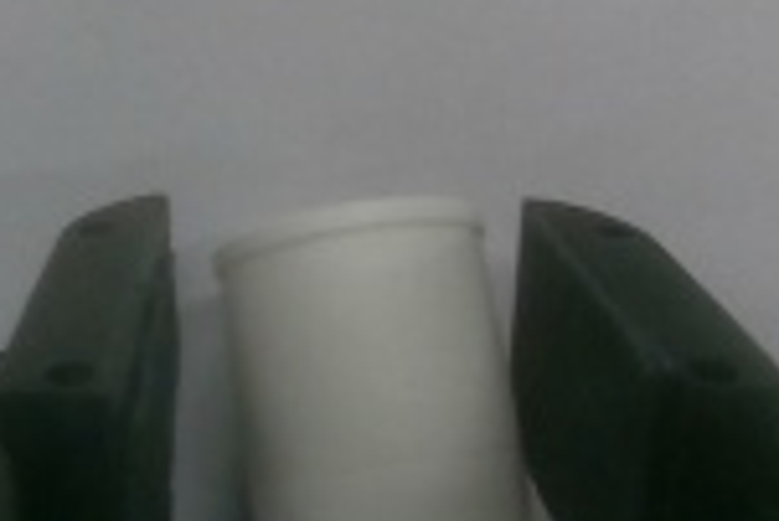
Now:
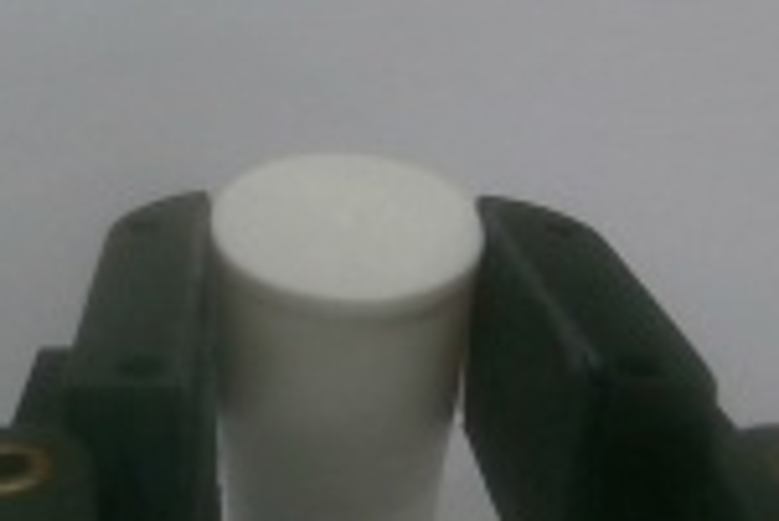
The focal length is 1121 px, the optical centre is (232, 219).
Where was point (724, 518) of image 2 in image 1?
on the gripper
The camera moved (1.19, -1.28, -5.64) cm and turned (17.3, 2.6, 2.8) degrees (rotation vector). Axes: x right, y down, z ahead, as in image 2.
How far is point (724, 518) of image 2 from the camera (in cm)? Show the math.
Match in image 1: it moves with the camera, so can't triangulate
Estimated depth ≈ 6.8 cm
